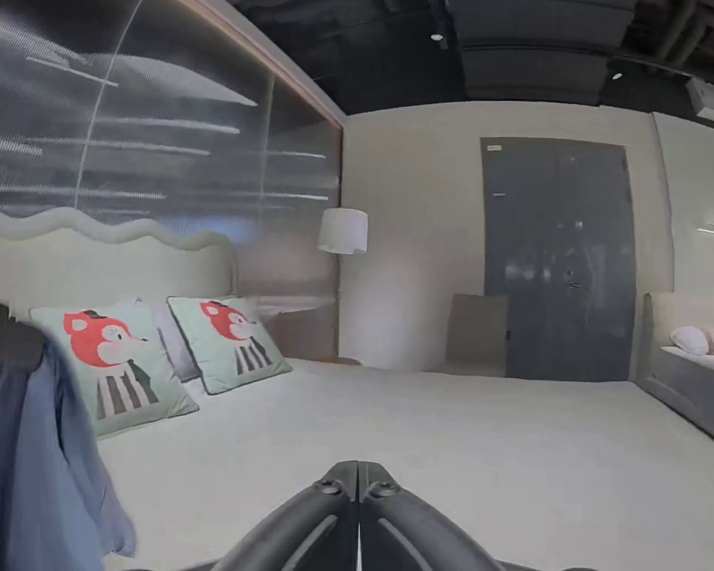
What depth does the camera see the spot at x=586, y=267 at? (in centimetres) 233.3 cm.
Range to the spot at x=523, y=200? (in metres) It's 2.557 m away.
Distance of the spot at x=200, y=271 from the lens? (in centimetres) Close to 148.4 cm.
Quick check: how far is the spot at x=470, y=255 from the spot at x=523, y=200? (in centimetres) ~71.2 cm
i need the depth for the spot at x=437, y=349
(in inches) It's about 108.8 in away.
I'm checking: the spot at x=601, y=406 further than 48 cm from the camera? yes
